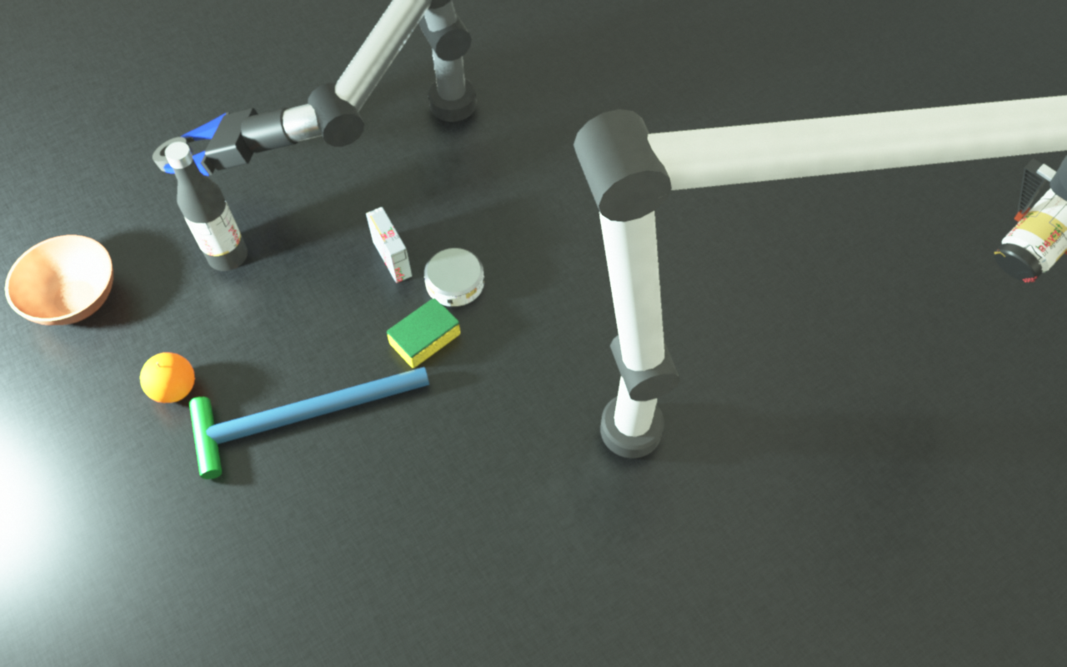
Operator: What is the distance between the camera and the jar at <1035, 240>?
Robot: 1.08 m
Operator: How far is the hammer at <286, 415> from where the picture was taken?
Robot: 1.26 m
Operator: How far does the camera sit from the bottle at <206, 212>?
Robot: 1.29 m
Operator: More than 0.6 m between the camera and the point at <391, 225>? (yes/no)
Robot: Yes
Operator: Quick check: how far is the bottle at <206, 212> from the jar at <1035, 240>?
Robot: 1.05 m
Operator: How far is it from the bowl at <60, 280> over to the point at <538, 584>?
Robot: 0.84 m
